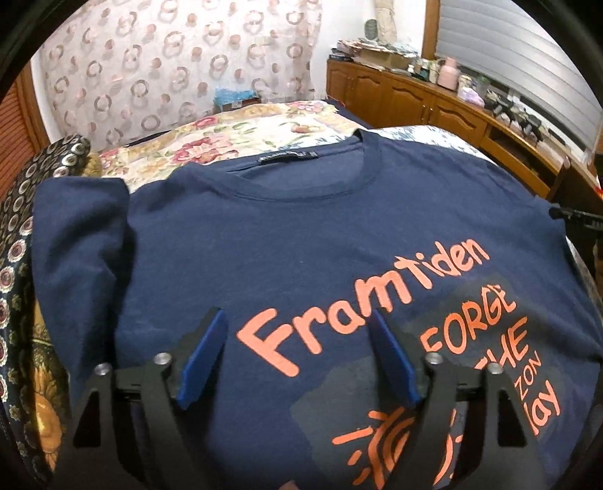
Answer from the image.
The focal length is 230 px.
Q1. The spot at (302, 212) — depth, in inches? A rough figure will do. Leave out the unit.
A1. 7

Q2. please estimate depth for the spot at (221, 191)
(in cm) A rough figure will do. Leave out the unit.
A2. 18

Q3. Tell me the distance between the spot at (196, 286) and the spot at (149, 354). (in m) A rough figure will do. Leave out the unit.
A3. 0.05

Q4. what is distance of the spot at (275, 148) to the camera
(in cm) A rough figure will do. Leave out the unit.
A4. 80

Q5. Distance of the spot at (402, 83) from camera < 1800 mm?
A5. yep

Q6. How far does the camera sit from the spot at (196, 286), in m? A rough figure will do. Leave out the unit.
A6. 0.13

